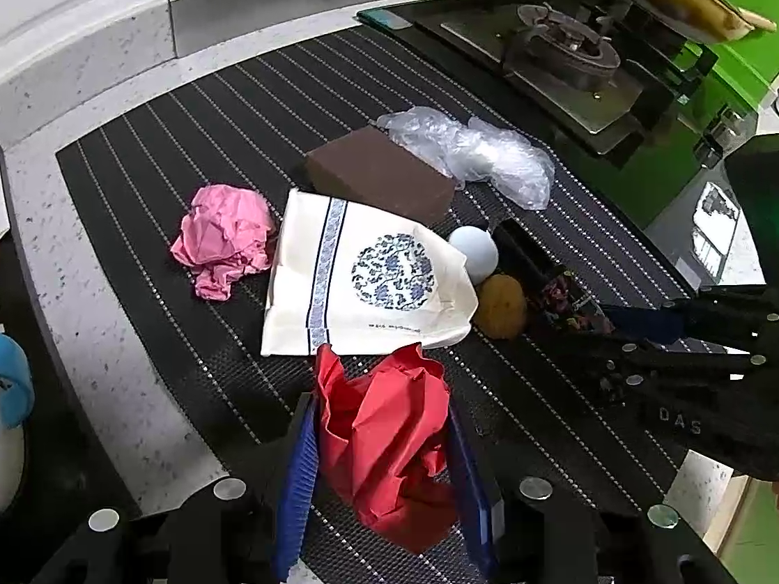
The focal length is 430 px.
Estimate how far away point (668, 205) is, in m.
0.30
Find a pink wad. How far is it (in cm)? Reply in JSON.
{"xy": [228, 225], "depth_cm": 18.2}
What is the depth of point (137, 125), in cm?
25.3
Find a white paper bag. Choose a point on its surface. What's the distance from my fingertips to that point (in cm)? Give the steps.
Where the fingertips would meet: pixel (380, 414), depth ≈ 13.1 cm
White paper bag: pixel (367, 281), depth ≈ 20.4 cm
Forward = object depth − fingertip depth = 20.4 − 13.1 = 7.3 cm
Right of the fingertips ≈ -0.6 cm
Down from the fingertips ≈ -4.5 cm
Straight-line distance = √(forward² + right² + down²) = √(7.3² + (-0.6)² + (-4.5)²) = 8.6 cm
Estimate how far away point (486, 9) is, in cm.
39.5
